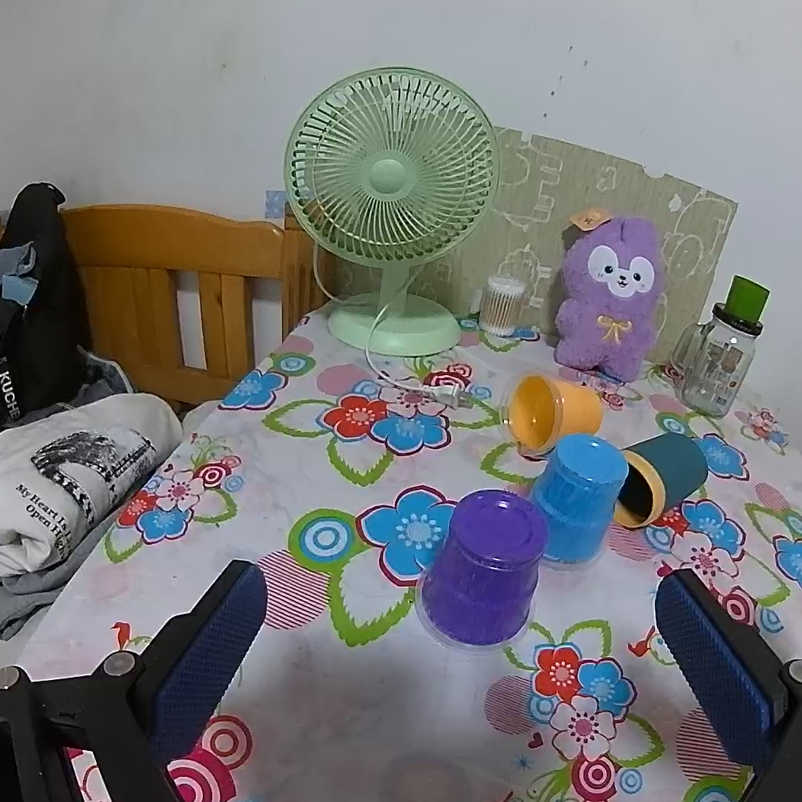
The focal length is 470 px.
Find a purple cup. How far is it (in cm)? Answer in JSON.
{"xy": [483, 570], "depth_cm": 23.0}
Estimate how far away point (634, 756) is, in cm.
20.9
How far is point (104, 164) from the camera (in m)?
0.574
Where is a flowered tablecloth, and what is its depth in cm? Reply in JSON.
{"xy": [378, 699], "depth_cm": 22.6}
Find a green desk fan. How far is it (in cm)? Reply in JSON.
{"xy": [389, 203], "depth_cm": 41.4}
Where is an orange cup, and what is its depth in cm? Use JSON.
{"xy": [553, 412], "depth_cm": 42.0}
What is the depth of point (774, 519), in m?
0.409
